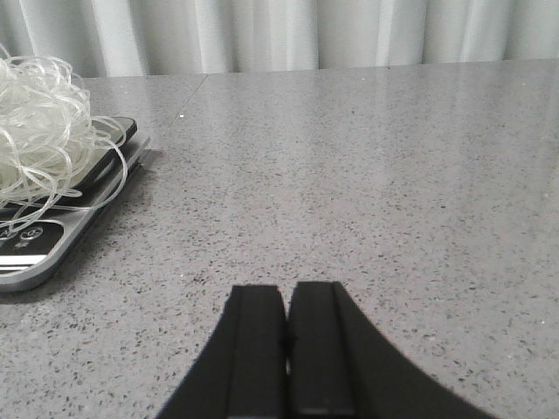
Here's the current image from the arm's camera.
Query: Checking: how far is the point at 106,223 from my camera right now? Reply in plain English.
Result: The camera is 11.6 in from the point at 106,223.
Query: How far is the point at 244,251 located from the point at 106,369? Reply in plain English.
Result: About 3.9 in, straight-line.
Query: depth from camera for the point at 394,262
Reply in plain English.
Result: Roughly 9.6 in from the viewpoint.
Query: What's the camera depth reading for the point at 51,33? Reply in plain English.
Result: That's 25.9 in.
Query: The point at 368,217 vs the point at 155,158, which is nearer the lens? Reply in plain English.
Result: I'd say the point at 368,217.
